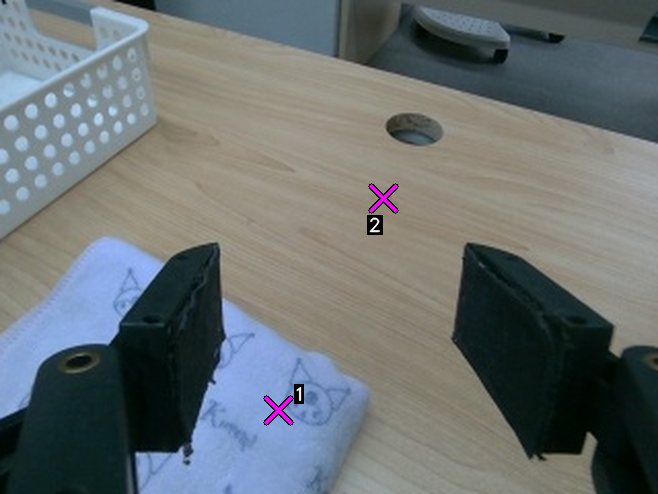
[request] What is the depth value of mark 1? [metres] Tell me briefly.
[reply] The depth is 0.192 metres.
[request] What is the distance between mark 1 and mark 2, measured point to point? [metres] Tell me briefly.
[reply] About 0.186 metres apart.
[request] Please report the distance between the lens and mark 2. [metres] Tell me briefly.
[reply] 0.332 metres from the camera.
